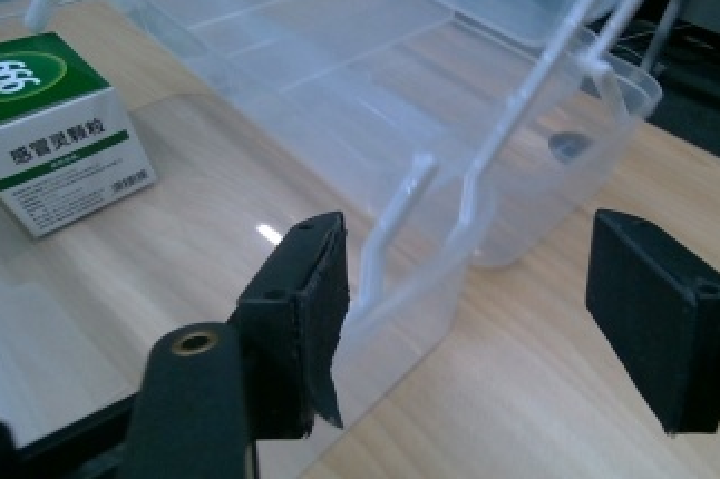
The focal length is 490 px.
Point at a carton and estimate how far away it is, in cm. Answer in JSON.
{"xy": [39, 112], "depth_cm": 26.6}
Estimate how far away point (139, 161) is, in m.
0.32
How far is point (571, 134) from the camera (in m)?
0.41
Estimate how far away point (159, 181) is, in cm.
33.7
